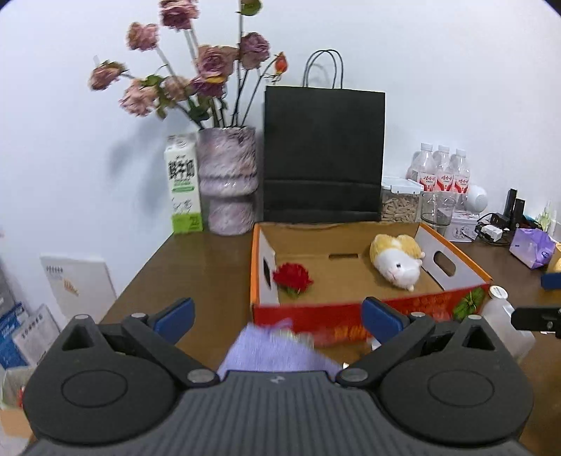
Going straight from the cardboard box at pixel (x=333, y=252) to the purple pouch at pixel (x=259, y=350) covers 308mm.
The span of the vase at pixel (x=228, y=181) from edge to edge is 130mm.
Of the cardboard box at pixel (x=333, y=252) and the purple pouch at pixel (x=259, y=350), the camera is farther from the cardboard box.
